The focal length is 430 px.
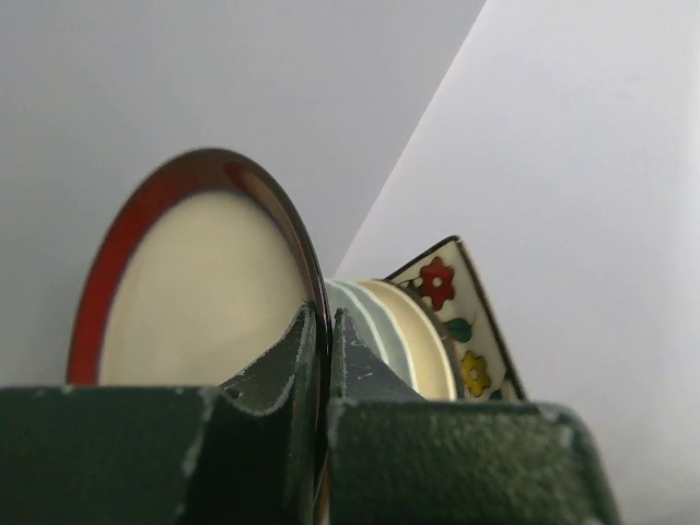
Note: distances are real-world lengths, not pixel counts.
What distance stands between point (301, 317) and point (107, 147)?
11.78 inches

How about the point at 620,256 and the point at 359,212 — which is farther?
the point at 359,212

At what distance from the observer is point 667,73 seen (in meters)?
0.63

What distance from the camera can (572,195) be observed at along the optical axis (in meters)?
0.72

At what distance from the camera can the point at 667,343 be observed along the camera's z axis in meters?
0.71

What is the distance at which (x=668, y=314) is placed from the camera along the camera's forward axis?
2.294 feet

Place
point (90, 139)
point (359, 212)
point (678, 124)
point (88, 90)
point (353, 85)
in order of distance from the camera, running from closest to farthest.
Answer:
point (88, 90) → point (90, 139) → point (353, 85) → point (678, 124) → point (359, 212)

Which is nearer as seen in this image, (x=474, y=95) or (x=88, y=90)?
(x=88, y=90)

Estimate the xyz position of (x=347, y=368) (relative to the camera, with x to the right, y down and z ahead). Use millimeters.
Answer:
(0, 22, 91)

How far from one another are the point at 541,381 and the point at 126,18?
0.84 meters

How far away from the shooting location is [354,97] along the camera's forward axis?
0.59 m

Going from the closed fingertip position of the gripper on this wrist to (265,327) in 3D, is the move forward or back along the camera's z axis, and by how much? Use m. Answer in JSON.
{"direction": "forward", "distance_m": 0.038}

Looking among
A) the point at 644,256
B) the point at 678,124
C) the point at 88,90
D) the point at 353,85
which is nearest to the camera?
the point at 88,90

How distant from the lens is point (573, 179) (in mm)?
715

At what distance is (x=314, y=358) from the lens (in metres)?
0.10

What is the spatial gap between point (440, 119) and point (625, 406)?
2.021ft

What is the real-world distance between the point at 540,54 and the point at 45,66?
699mm

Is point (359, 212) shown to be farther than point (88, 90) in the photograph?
Yes

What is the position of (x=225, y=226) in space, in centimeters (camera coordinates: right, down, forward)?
(-6.1, -1.9, 21.1)

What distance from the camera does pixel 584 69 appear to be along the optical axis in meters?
0.67

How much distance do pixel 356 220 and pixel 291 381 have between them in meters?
0.79

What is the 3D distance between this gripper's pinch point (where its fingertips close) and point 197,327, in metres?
0.10

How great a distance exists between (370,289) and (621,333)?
615mm

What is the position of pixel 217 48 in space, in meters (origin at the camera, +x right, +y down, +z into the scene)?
(-0.111, -0.183, 0.359)

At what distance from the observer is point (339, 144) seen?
24.81 inches

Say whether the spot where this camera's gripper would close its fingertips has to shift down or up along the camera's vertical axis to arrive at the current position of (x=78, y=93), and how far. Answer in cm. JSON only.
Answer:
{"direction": "up", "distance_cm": 13.8}

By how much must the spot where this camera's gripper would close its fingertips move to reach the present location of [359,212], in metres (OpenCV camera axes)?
(0.028, -0.123, 0.708)
